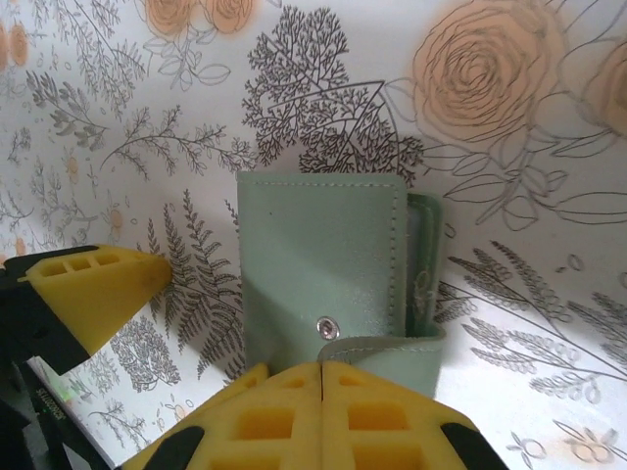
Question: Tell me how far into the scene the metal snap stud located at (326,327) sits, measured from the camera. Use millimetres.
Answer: Roughly 130 millimeters.

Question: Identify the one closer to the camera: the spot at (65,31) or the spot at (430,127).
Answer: The spot at (430,127).

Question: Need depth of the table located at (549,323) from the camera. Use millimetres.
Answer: Roughly 108 millimeters.

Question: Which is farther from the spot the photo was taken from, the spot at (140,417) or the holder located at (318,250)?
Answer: The spot at (140,417).

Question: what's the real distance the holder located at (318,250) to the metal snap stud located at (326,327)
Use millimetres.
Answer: Roughly 27 millimeters.

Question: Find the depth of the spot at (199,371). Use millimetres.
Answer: Roughly 207 millimeters.

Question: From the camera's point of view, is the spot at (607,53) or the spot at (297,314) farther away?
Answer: The spot at (297,314).

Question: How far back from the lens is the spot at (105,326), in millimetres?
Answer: Roughly 193 millimeters.

